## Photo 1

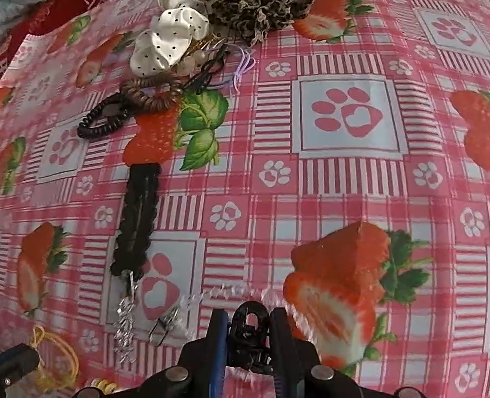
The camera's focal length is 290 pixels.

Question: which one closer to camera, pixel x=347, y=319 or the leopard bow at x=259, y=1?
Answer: pixel x=347, y=319

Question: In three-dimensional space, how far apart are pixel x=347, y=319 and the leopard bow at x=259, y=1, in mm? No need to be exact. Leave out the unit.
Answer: 251

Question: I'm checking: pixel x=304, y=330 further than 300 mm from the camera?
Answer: No.

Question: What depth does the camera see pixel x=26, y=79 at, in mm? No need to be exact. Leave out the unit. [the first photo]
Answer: 353

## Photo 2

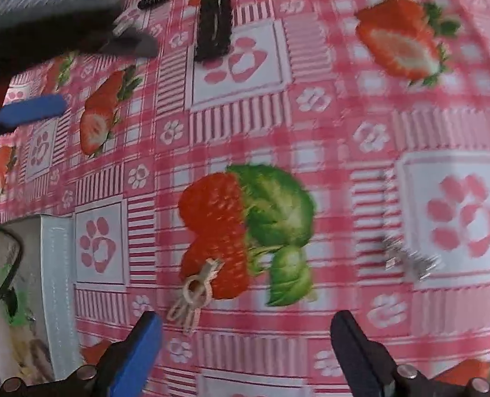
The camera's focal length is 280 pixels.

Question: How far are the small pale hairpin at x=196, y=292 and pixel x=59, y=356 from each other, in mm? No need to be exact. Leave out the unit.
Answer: 150

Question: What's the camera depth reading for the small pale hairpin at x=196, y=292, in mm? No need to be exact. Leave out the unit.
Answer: 163

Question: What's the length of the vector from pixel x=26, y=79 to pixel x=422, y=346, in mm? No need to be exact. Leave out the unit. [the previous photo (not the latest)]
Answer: 589

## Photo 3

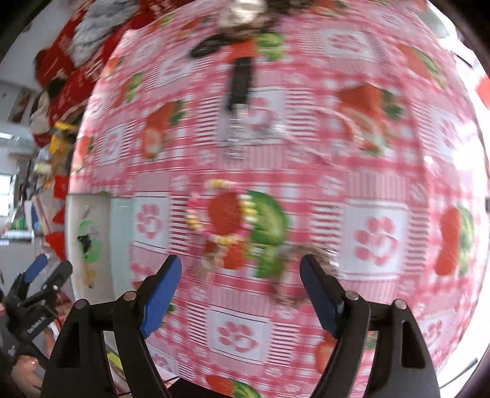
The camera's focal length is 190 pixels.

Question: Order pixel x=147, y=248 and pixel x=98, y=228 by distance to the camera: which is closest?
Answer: pixel x=147, y=248

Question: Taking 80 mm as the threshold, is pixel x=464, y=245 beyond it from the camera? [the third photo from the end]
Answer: Yes.

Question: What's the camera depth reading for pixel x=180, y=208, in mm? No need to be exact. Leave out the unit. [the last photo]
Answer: 205

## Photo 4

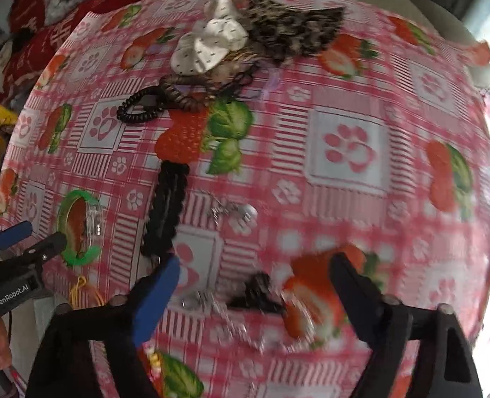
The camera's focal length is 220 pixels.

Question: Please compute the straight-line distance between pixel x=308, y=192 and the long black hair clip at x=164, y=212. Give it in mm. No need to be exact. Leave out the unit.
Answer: 114

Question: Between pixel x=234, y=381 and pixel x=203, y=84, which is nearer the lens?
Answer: pixel x=234, y=381

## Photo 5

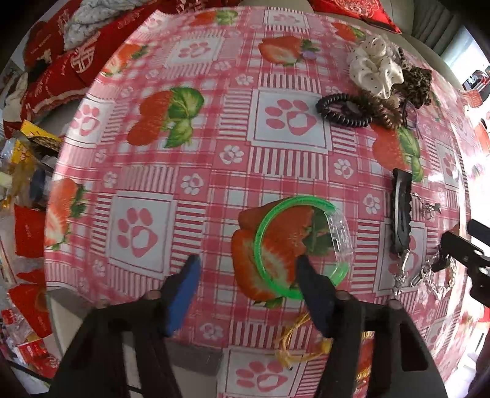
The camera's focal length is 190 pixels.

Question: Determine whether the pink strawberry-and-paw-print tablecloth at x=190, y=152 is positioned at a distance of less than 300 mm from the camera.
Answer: Yes.

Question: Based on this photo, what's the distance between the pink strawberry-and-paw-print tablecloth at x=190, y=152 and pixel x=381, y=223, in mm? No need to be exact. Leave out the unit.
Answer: 183

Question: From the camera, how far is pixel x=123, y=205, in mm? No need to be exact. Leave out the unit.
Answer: 153

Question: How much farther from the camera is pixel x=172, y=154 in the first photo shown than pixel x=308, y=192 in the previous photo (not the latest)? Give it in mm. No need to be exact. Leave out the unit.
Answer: 46

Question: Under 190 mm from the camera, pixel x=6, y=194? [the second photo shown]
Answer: No.

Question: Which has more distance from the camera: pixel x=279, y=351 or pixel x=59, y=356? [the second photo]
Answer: pixel x=59, y=356

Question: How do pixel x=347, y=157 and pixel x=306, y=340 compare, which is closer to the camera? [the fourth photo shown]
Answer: pixel x=306, y=340

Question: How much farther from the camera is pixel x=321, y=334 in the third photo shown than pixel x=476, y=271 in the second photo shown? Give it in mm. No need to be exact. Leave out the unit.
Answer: 39

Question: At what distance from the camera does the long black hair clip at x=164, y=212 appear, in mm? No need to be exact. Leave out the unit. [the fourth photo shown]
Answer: 165

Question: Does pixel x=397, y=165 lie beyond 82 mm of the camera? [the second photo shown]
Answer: Yes.

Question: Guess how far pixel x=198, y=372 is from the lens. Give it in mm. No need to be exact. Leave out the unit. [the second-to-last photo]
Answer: 143

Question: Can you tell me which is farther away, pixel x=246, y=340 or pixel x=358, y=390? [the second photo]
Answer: pixel x=246, y=340

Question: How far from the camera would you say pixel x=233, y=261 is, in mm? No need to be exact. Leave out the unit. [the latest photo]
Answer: 142

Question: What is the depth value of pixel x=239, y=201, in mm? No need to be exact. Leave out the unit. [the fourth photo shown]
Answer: 167

